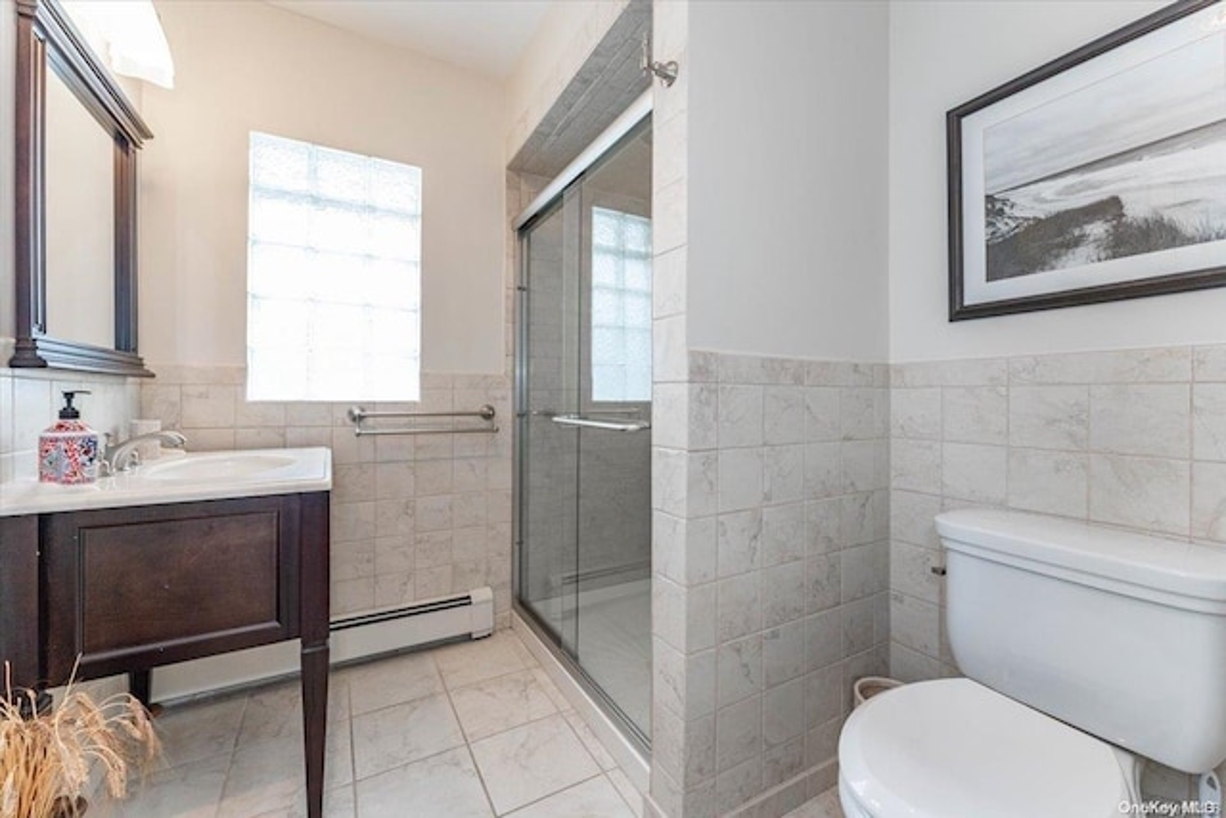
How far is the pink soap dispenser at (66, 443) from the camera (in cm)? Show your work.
Edges: (68, 390), (68, 485)
True size ~ 21.1 cm
Size in the image = 485 - 390 = 95 px
Focal length ~ 510 px
Distance from the camera = focal length * true size / size in the image = 510 * 21.1 / 95 = 113.3 cm
